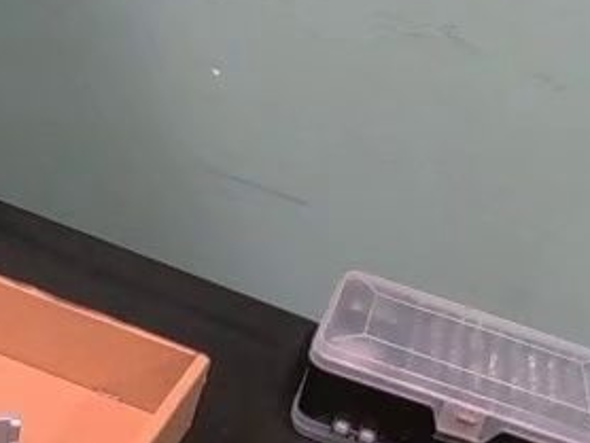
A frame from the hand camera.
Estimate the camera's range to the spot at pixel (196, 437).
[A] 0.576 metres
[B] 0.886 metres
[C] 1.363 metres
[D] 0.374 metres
D
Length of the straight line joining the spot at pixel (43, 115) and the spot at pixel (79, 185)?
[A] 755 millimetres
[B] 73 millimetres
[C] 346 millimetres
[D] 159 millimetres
B
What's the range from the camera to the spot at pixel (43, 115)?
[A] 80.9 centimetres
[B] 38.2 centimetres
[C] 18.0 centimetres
A
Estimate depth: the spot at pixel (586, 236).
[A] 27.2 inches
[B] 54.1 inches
A
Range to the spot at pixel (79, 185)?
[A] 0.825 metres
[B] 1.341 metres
A
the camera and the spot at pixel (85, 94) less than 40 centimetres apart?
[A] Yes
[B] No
B
